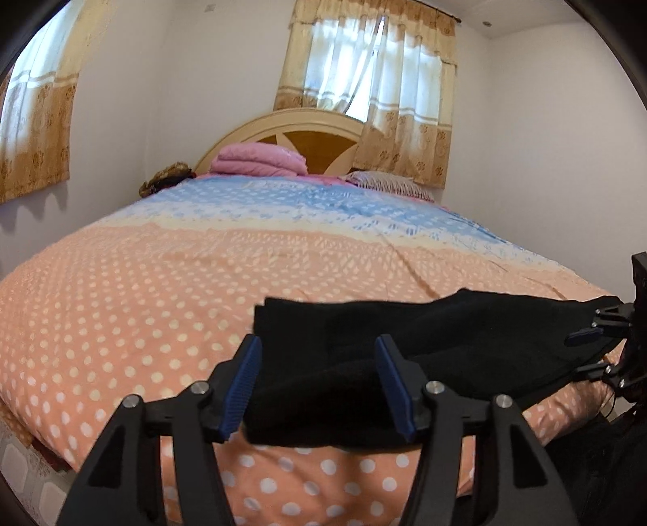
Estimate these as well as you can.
For this image, determine the depth of the pillow at <388, 184>. I need it in cm. -> 156.6 centimeters.
What's the distance from my viewpoint to the bed at <161, 275>? I need it in cm. -> 26.0 centimeters.
closer one? the spot at pixel <409, 287> / the wooden headboard at <307, 130> -> The spot at pixel <409, 287>.
